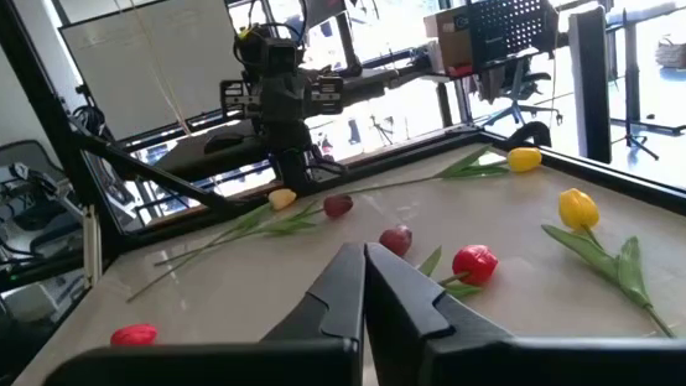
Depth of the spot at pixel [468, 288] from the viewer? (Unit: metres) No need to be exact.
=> Approx. 0.4 meters.
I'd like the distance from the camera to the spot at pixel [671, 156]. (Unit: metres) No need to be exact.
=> Approx. 2.3 meters.
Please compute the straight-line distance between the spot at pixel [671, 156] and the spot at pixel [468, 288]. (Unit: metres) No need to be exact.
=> Approx. 2.6 meters.
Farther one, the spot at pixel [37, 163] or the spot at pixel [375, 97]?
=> The spot at pixel [37, 163].
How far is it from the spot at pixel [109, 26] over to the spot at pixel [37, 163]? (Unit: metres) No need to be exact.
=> Approx. 1.3 meters.
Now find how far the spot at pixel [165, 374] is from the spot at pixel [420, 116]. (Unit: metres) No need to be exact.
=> Approx. 3.7 meters.
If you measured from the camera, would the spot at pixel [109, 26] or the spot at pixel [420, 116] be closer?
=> The spot at pixel [109, 26].
